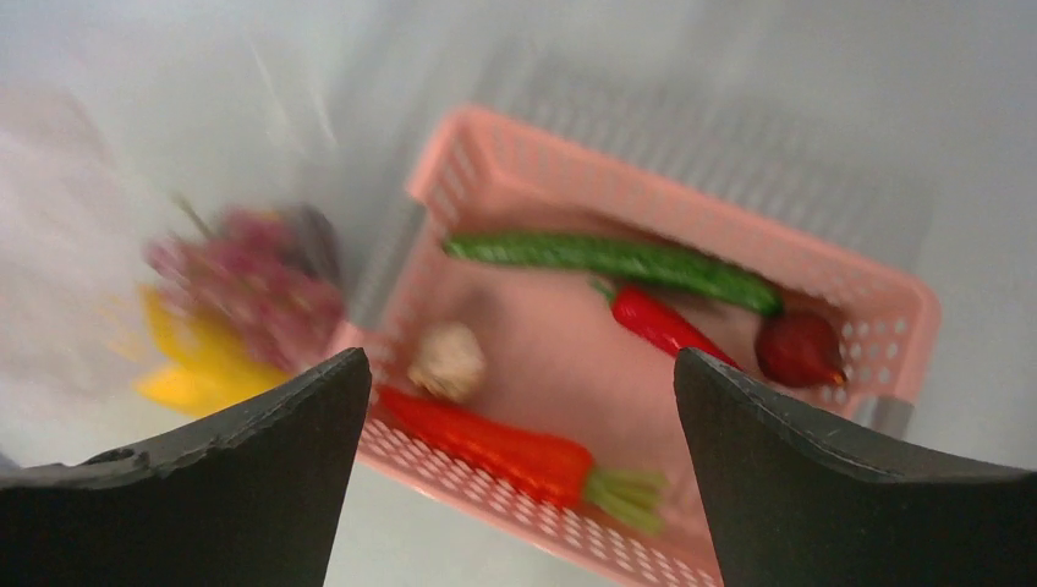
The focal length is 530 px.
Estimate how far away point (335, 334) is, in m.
0.296
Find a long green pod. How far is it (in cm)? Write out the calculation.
Position in the image: (679, 268)
Endpoints: (470, 234), (776, 291)
Size in the image = sqrt((776 - 470)^2 + (291 - 234)^2) = 311 px
Actual size ≈ 20.7 cm
Depth = focal length * actual size / size in the image = 530 * 20.7 / 311 = 35.3 cm
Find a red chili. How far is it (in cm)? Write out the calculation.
Position in the image: (642, 314)
Endpoints: (654, 344), (674, 310)
Size in the image = sqrt((674 - 654)^2 + (344 - 310)^2) = 39 px
Actual size ≈ 2.5 cm
Depth = focal length * actual size / size in the image = 530 * 2.5 / 39 = 34.0 cm
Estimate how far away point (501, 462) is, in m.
0.321
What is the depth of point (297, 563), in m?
0.102
